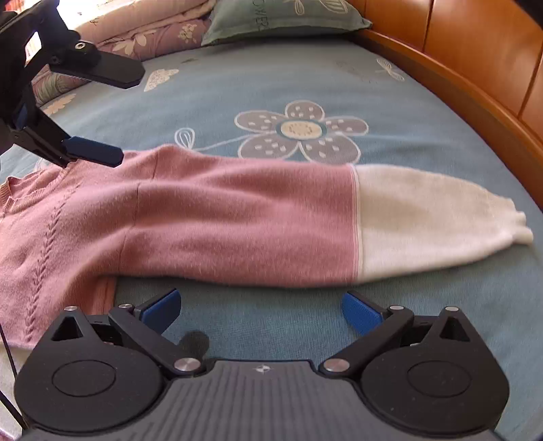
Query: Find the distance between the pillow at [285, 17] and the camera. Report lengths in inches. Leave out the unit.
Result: 17.6
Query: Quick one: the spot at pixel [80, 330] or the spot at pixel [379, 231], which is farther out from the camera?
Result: spot at pixel [379, 231]
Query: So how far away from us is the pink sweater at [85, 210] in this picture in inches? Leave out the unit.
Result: 7.5
